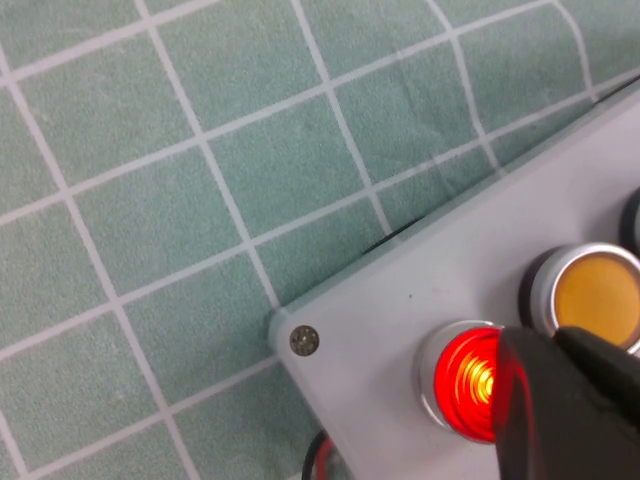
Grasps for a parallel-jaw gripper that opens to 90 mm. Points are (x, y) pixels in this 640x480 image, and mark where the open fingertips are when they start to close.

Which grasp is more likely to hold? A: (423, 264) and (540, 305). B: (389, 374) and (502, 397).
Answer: B

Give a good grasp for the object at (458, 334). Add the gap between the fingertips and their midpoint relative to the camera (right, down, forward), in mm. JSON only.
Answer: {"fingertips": [[372, 364], [519, 382]], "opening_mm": 35, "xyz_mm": [31, 29, 141]}

